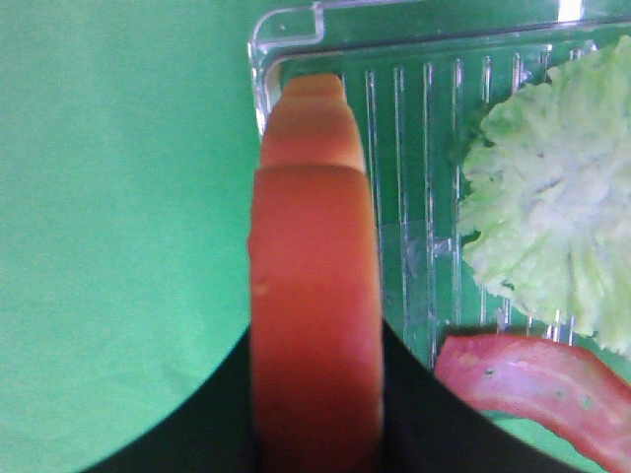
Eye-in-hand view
1. Could you estimate how far the surface at [412, 168] is from the camera?
19.7 cm
2. Could you estimate how far the surface at [169, 150] is from the camera?
19.1 cm
3. Could you estimate how far the surface at [148, 36] is from the camera?
17.8 cm
4. Could you estimate how far the surface at [247, 160] is from the camera?
19.4 cm
5. Could you estimate how far the surface at [365, 403] is from the camera?
6.6 cm
6. Could you estimate how far the surface at [614, 388] is from the camera?
19.6 cm
7. Give the depth of the surface at [19, 113] relative to the camera.
18.5 cm
